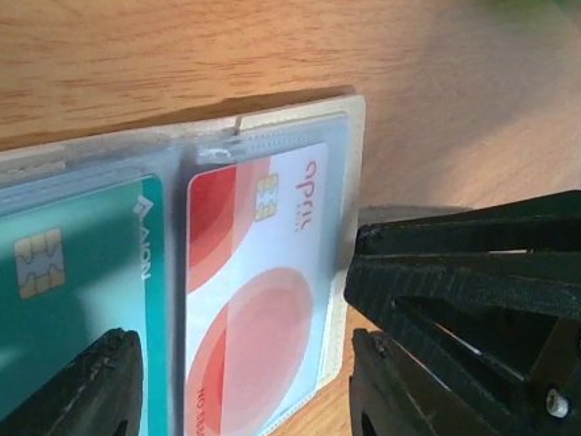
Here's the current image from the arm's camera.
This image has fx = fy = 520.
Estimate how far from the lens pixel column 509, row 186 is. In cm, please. Around 34.1 centimetres.
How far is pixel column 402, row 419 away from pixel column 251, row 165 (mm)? Around 68 millimetres.
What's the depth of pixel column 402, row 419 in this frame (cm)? Around 7.5 centimetres.
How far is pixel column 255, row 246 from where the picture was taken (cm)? Around 13.4 centimetres.
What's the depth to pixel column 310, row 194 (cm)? Around 14.9 centimetres.
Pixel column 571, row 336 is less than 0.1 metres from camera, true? No.
